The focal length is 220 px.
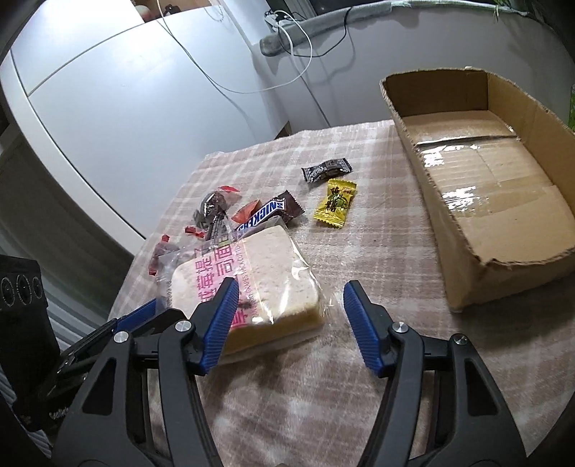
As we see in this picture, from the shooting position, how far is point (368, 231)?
16.5 cm

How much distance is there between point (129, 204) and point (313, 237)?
0.337m

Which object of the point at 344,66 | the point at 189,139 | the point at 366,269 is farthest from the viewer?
the point at 344,66

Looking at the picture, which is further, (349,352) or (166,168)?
(166,168)

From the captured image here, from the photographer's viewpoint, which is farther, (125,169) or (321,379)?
(125,169)

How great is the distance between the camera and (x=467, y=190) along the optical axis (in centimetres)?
13.8

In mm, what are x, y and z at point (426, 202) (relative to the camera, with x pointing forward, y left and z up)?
(142, -103, 18)

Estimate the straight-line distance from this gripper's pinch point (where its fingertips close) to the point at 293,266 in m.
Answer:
0.013

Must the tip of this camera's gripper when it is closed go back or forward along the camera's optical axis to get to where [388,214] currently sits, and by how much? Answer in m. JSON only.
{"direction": "forward", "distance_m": 0.036}

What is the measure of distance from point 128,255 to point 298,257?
341 millimetres

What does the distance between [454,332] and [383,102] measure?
0.658 meters

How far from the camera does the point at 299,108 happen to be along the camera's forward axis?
68.2cm

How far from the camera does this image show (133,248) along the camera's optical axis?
1.061ft

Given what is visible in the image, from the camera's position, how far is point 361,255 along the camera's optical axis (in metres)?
0.154

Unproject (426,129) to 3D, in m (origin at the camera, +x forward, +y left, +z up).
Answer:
(0.200, -0.158, 0.112)

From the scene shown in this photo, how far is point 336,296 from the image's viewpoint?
14.2 cm

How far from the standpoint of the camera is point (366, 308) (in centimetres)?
8.8

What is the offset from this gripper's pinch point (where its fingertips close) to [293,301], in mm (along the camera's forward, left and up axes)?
(-12, -2, -5)

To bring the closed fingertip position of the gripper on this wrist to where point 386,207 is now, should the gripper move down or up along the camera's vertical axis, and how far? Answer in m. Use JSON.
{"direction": "up", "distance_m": 0.052}

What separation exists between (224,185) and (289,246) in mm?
209

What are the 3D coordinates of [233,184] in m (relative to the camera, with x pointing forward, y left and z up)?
(0.306, 0.079, 0.061)

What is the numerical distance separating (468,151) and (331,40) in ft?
1.746

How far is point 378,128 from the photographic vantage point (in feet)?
0.810

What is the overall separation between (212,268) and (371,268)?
10.8cm

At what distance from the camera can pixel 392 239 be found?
0.493ft

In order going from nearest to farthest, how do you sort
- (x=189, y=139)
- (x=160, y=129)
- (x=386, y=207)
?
(x=386, y=207) → (x=160, y=129) → (x=189, y=139)

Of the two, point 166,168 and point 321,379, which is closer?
point 321,379
